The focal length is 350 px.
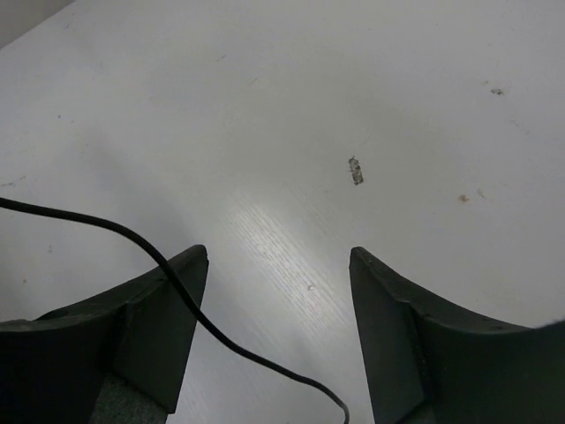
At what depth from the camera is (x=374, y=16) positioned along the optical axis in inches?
16.64

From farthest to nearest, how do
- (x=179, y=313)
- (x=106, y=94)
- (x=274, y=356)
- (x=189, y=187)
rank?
(x=106, y=94) > (x=189, y=187) > (x=274, y=356) > (x=179, y=313)

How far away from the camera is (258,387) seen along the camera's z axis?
0.925 feet

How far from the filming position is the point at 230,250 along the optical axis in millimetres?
335

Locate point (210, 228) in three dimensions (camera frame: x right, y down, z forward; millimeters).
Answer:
(-80, 19, 348)

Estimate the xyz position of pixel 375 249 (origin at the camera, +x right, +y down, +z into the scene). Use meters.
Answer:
(0.076, 0.036, 0.309)

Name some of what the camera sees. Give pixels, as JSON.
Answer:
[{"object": "cord", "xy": [220, 340]}]

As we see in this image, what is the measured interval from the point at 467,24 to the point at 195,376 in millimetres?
465

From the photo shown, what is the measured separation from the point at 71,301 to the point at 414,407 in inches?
14.55

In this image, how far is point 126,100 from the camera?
0.443m

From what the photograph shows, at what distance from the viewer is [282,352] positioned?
0.289m

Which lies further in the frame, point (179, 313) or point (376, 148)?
point (376, 148)

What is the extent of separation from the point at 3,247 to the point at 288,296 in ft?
1.098

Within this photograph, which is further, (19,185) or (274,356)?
(19,185)

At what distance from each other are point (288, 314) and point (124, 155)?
10.65 inches

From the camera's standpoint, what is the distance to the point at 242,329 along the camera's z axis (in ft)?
0.993

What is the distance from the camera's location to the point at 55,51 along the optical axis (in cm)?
51.3

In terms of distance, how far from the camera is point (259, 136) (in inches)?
15.03
